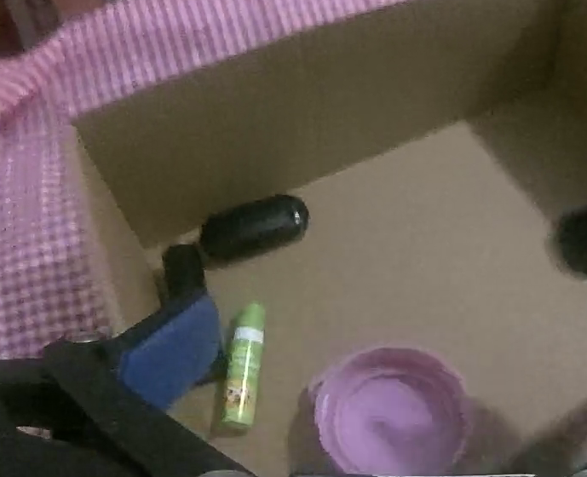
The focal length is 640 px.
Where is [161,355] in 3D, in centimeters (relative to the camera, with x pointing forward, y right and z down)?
(11.7, -2.5, 2.2)

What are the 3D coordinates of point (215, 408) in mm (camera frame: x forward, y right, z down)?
(305, -40, 83)

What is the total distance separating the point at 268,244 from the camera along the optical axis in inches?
14.01

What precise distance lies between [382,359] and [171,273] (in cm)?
11.9

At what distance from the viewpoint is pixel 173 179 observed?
334 mm

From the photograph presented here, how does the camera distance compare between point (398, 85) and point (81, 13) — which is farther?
point (81, 13)

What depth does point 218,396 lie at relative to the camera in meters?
0.308

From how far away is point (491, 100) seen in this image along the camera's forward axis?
0.389 m

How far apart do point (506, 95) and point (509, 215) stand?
9.1cm

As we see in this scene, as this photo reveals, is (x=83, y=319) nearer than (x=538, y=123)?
Yes

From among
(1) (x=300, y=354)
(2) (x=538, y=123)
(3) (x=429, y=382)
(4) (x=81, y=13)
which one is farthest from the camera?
(4) (x=81, y=13)

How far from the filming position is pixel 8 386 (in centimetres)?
8.7

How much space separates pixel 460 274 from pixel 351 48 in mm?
133

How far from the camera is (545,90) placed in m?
0.400

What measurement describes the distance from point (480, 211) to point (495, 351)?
8.8 centimetres

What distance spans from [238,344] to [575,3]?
27.4 cm

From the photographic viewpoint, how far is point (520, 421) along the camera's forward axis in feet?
0.938

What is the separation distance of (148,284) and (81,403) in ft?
0.800

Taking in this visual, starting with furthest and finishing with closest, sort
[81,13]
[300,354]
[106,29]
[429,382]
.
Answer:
[81,13], [106,29], [300,354], [429,382]

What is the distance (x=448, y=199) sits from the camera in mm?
363

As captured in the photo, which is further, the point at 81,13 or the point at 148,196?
the point at 81,13

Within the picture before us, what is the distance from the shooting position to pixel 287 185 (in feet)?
1.225

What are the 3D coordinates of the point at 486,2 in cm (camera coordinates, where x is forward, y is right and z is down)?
(32.5, 10.5, -13.0)
